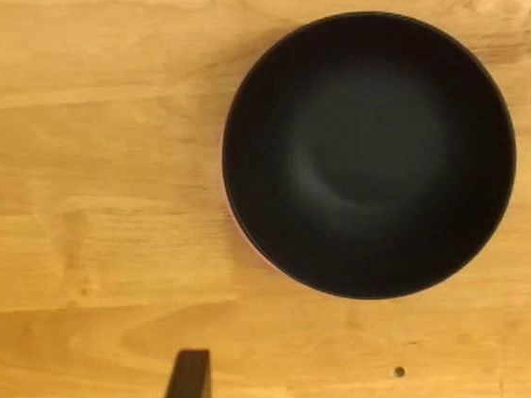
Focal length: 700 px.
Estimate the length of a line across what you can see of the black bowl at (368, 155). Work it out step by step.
Physical size ≈ 17.1 cm
Opposite edges: (369, 12), (369, 299)
Apparent size = 299 - 12 = 287 px
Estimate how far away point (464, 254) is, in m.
0.43
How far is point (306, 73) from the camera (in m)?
0.44
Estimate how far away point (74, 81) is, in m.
0.48
